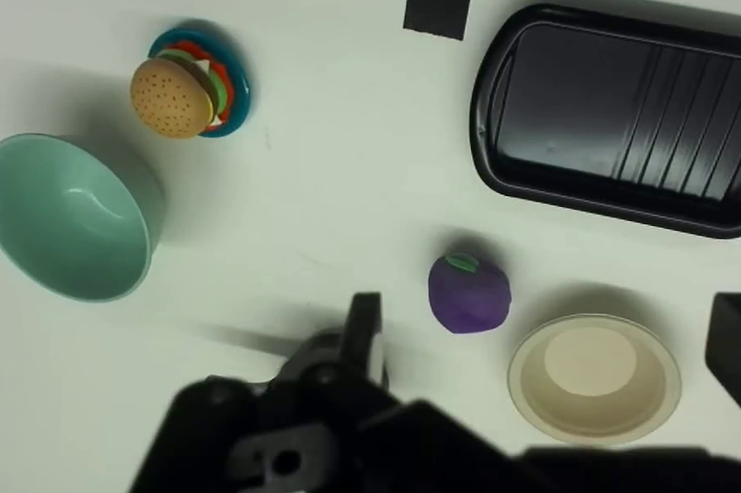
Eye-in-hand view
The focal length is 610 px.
Before I pick it up, is the toy wider than 10 centimetres?
no

Which is the more distant of the plate and the toy?
plate

